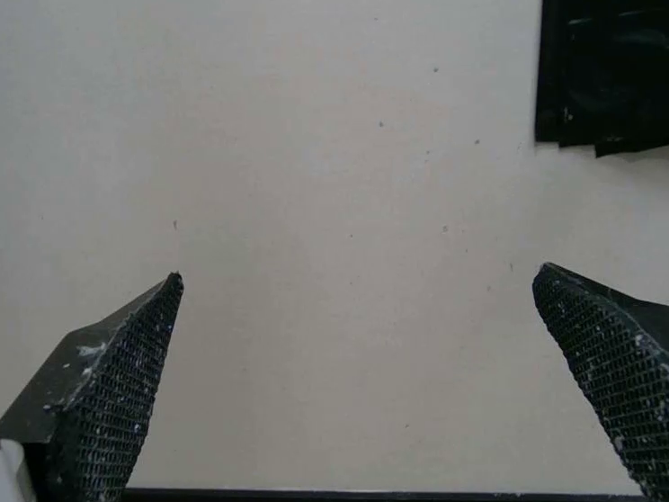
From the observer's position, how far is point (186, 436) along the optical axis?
2.020ft

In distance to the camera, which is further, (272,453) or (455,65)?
(272,453)

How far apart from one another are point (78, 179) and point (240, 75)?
238mm

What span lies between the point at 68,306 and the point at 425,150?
0.497 meters

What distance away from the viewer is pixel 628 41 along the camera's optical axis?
44.7 cm

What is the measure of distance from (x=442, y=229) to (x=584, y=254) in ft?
0.536

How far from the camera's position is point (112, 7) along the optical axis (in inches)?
19.66

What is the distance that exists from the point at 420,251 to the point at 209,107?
282 millimetres

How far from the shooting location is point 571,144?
1.597 feet

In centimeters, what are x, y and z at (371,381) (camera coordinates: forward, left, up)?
(57.3, -4.7, -12.7)

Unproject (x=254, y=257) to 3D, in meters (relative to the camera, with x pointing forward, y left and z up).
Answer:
(0.551, 0.102, -0.007)

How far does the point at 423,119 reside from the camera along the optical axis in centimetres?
49.8

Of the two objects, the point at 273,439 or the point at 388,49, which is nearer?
the point at 388,49

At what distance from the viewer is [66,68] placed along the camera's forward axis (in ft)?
1.705

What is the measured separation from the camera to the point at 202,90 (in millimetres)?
512

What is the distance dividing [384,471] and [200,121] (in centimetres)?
41.8

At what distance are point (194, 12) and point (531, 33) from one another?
0.371 meters

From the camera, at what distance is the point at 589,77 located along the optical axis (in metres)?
0.464

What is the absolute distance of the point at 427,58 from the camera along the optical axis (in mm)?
483

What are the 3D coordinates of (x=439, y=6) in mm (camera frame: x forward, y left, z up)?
(470, -111, 196)
